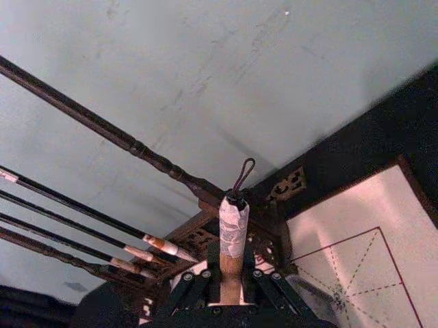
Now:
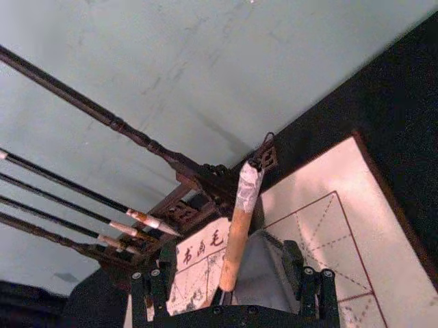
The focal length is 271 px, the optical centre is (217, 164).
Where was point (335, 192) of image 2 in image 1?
[378, 228]
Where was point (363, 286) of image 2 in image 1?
out of view
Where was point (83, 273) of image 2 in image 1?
[93, 284]
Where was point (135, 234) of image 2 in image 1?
[150, 259]
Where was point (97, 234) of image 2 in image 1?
[110, 257]
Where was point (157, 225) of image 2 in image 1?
[174, 252]
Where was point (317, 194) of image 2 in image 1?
[356, 228]
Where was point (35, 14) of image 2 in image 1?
[52, 26]
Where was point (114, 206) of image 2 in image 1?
[130, 232]
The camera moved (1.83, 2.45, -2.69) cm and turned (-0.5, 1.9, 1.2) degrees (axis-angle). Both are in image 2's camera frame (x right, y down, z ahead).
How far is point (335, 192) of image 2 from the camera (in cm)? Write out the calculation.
In image 1: (378, 228)
Lens distortion: small
Without the rotation = (378, 228) rotated by (0.5, -1.9, -1.2) degrees = (367, 221)
Disparity in x = 367 - 335 = 32 px
Pixels from centre = 367 - 217 = 150 px
Depth = (focal length * move right - pixels from centre * move ahead) / disparity = (271 * 1.83 - 150 * (-2.69)) / 32 = (495.93 - (-403.5)) / 32 = 899.43 / 32 = 28.1 cm
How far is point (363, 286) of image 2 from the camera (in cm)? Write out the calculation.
In image 1: out of view, so can't triangulate
Estimated depth: about 21.0 cm
